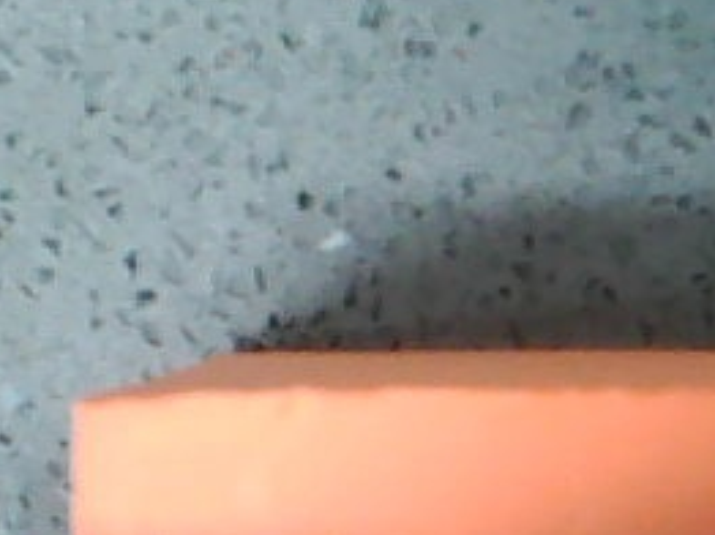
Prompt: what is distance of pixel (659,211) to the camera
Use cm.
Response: 15.4

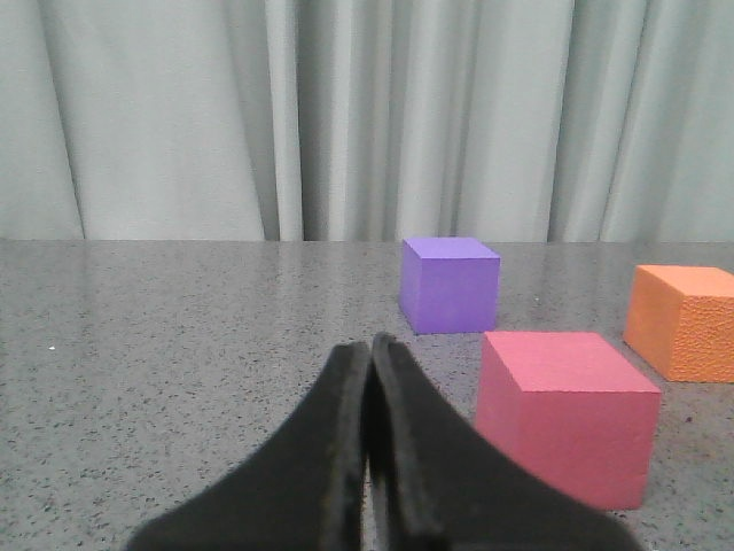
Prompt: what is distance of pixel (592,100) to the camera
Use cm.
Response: 67.6

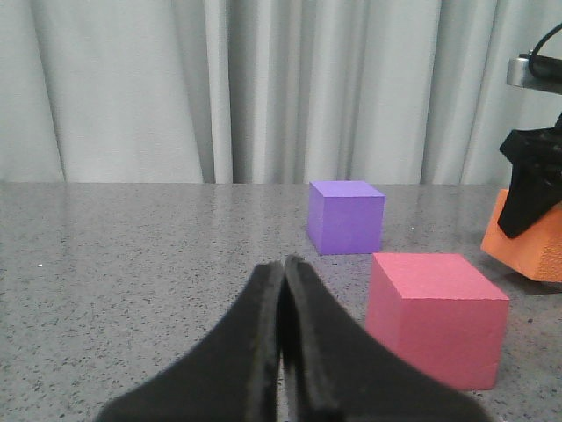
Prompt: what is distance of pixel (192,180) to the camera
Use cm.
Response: 65.9

